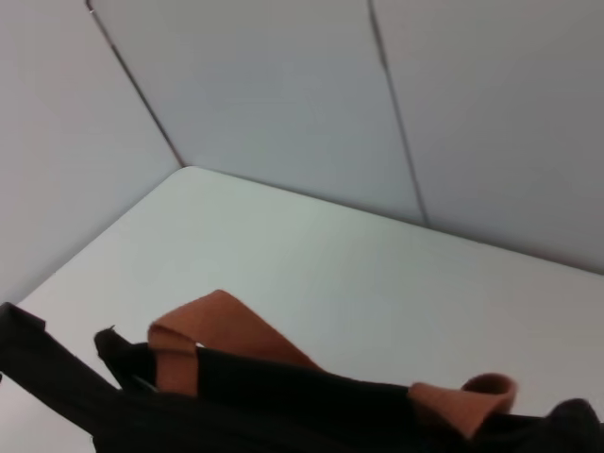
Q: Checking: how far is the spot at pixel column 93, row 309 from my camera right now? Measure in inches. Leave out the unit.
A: 24.9
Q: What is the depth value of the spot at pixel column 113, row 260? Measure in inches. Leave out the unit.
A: 27.3
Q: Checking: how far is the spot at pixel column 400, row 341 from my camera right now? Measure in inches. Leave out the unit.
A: 18.2
